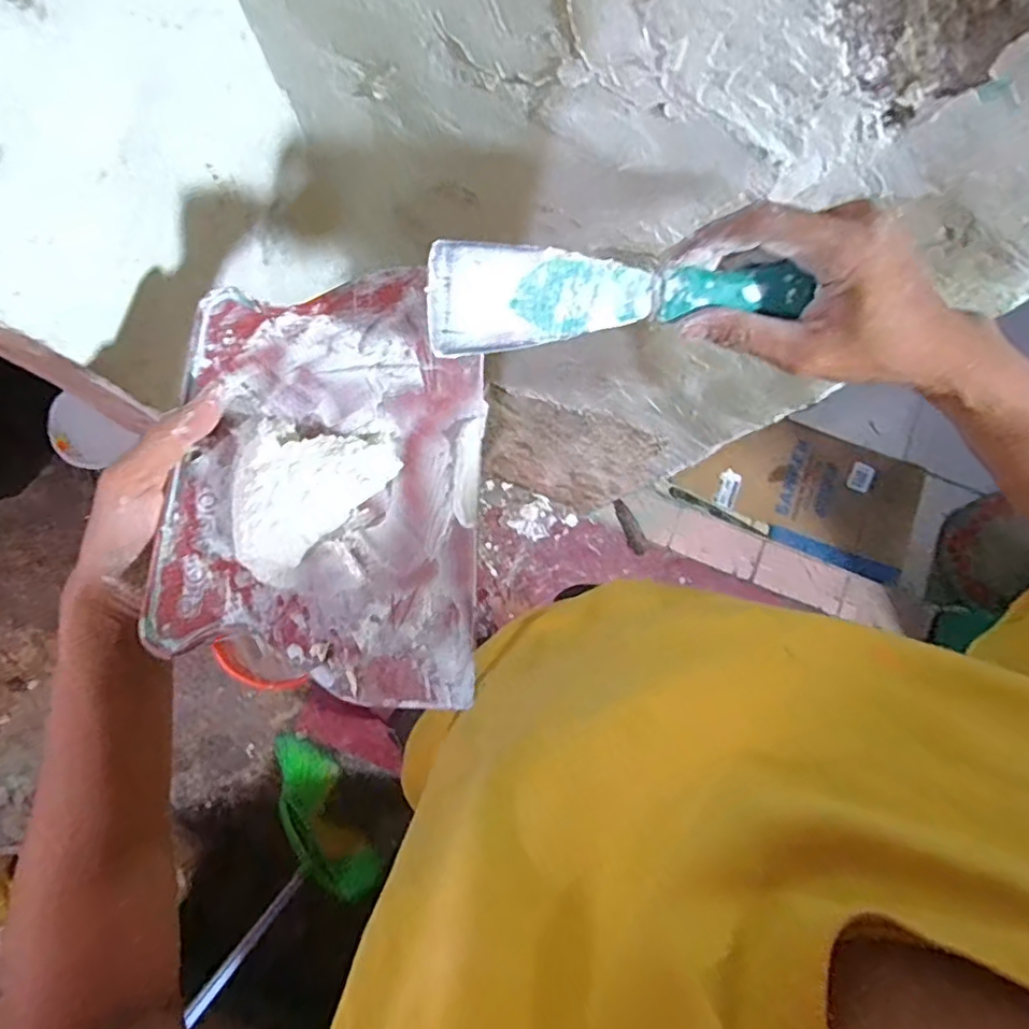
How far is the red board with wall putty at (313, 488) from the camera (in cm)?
29.4
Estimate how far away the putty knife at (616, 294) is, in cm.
29.7
